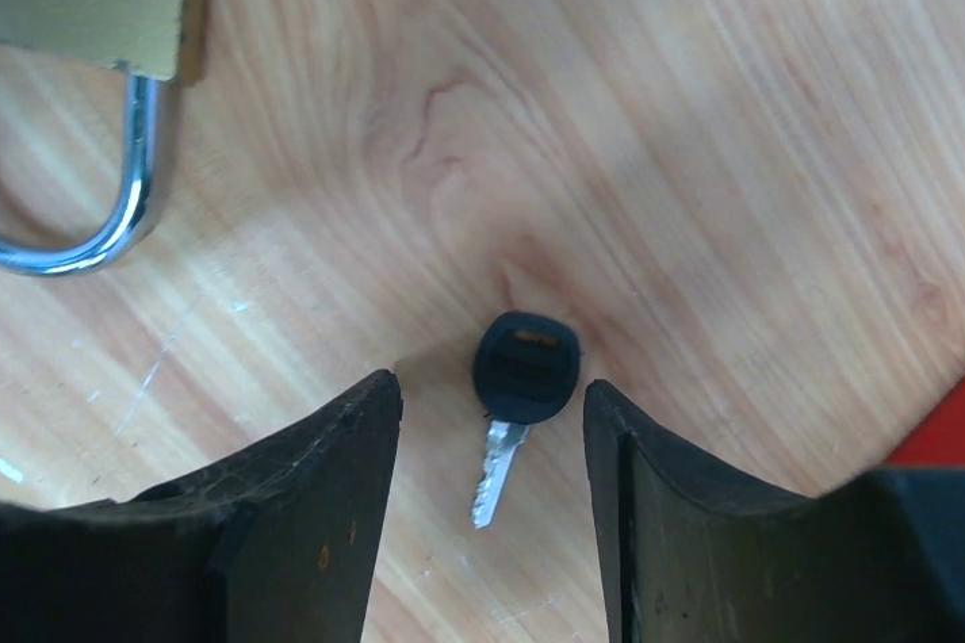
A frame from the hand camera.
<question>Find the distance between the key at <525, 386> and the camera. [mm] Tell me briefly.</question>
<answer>149 mm or so.</answer>
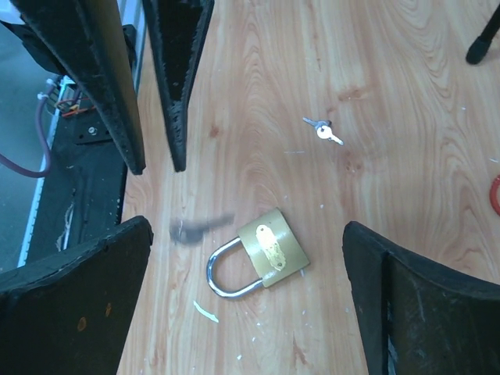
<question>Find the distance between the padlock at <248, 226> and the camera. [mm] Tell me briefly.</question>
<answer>346 mm or so.</answer>
